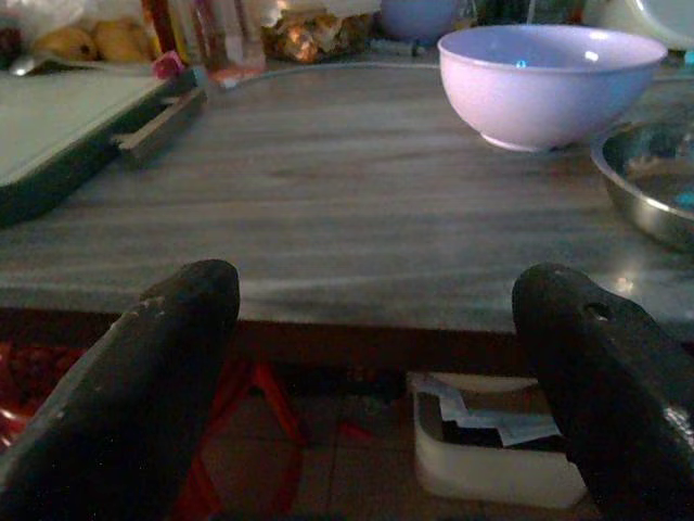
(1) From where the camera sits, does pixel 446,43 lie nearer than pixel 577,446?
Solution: no
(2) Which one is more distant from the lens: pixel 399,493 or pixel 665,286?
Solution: Pixel 399,493 is deeper.
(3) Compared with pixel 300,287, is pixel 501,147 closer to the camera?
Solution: no
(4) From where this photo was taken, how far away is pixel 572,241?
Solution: It's about 0.216 m away.
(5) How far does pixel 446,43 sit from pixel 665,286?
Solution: It comes to 0.213 m.
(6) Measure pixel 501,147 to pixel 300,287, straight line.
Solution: Looks like 0.183 m.
